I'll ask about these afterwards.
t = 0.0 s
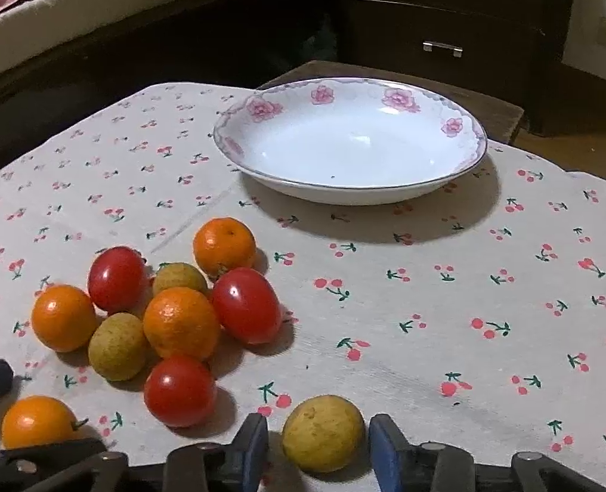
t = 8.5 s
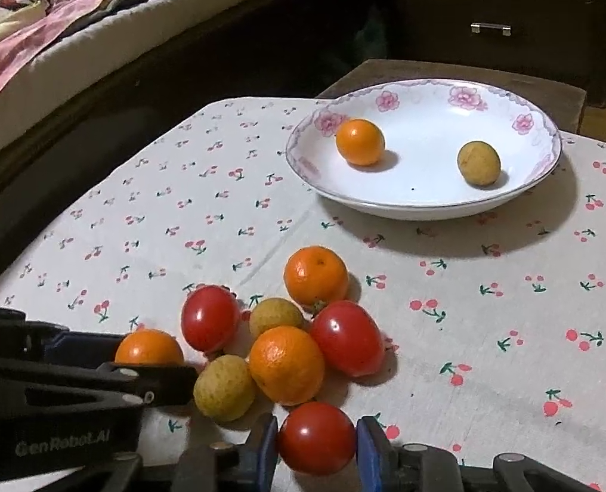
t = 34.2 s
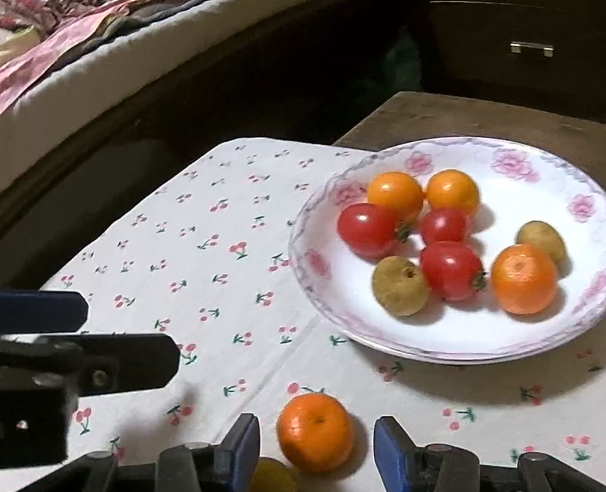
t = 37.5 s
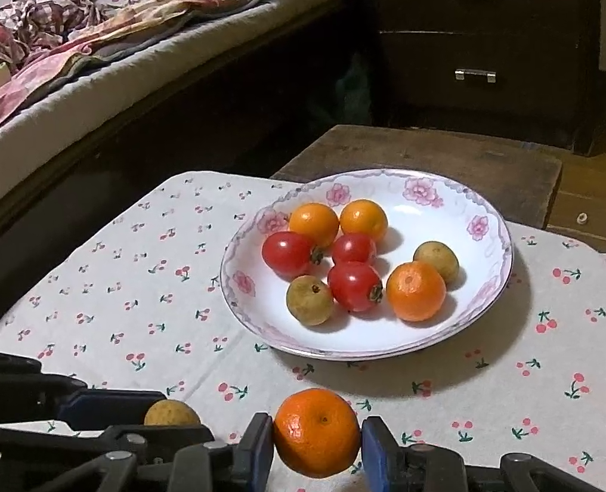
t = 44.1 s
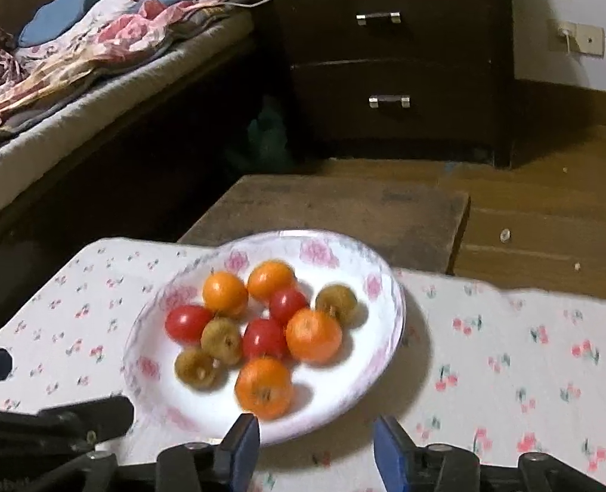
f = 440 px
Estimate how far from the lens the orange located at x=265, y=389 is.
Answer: 9.2 inches
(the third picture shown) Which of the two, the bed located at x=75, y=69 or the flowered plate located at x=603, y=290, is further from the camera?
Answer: the bed
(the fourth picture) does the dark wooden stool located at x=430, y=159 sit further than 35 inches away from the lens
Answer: no
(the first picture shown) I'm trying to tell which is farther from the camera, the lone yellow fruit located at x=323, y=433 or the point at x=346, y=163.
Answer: the point at x=346, y=163
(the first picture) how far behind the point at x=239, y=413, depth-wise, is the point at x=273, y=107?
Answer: 7.1 inches
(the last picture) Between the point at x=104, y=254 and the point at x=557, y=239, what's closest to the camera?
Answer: the point at x=104, y=254
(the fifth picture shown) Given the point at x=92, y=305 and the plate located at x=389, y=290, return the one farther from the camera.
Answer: the point at x=92, y=305
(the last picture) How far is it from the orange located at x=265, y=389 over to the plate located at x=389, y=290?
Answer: 3.9 inches
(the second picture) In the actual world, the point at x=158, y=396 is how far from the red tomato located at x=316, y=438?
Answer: 2.8 inches
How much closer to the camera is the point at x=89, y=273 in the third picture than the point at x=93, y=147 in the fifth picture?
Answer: 9.2 inches
